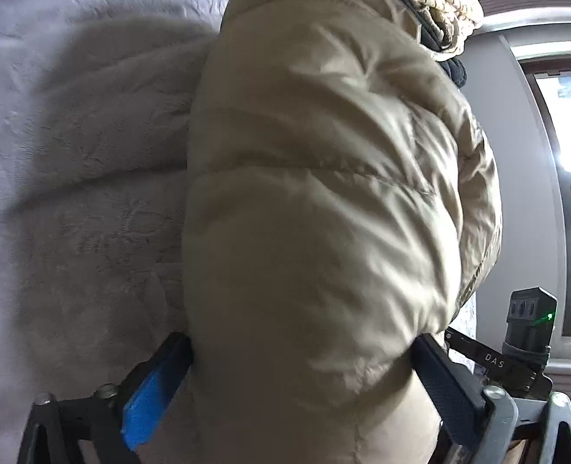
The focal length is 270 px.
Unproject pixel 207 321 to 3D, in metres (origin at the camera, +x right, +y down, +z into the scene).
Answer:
(-0.030, 0.033, 0.093)

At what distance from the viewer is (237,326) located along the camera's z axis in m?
0.09

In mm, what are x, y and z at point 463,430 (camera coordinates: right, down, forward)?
(56, 61, 52)

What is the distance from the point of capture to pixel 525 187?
734 mm

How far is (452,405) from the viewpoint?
62 mm

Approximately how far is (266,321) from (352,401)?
44 mm

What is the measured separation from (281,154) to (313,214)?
2.5 cm

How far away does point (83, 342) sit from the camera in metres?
0.12

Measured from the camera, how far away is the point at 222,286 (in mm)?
91

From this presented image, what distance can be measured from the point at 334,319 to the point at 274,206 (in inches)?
1.61

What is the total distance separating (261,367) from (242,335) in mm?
13

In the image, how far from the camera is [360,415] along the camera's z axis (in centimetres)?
7.9

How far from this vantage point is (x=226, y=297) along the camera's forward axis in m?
0.09

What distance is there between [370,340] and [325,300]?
2.2 centimetres

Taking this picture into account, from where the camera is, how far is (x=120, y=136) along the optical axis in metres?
0.15

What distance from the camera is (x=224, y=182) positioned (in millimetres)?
93

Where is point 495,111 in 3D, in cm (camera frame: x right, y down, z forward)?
(91.2, -57.2, 82.3)
